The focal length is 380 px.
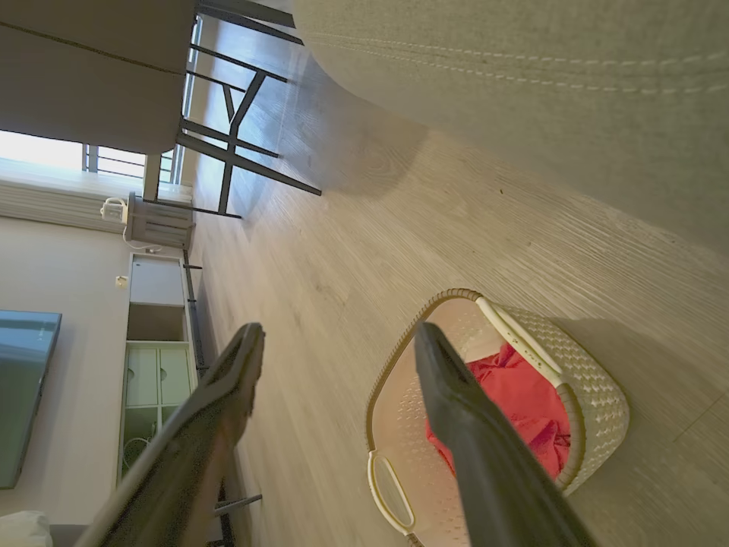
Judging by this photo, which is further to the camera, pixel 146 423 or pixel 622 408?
pixel 146 423

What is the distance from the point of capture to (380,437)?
21.79 inches

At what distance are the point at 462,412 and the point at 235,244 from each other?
2.11 m

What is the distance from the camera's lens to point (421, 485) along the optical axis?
539 millimetres

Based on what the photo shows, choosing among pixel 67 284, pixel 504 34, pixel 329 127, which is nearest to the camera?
pixel 504 34

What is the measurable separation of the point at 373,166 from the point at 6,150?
3.55 m

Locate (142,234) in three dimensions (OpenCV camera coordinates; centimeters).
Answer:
(-180.9, -32.1, 290.9)

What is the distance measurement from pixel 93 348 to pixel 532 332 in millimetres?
2574

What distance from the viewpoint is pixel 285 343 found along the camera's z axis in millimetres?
1296

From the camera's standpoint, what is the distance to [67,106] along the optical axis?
0.73m

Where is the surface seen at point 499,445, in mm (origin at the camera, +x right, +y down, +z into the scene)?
(26, 33, 73)

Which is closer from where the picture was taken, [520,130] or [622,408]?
[520,130]

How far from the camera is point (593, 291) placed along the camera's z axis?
1.528 feet

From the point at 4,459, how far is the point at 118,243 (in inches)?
81.15

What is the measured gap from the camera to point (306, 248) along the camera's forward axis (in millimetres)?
1211

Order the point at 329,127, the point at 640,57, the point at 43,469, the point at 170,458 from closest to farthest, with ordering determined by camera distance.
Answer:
the point at 170,458 < the point at 640,57 < the point at 329,127 < the point at 43,469

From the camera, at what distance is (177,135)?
35.73 inches

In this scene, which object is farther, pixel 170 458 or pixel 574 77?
pixel 574 77

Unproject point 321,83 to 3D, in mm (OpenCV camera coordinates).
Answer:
(-145, -640, 1240)

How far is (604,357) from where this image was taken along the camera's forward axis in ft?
1.47

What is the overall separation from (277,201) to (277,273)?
0.979ft

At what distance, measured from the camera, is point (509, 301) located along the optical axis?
56.1cm

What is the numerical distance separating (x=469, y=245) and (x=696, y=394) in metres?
0.34
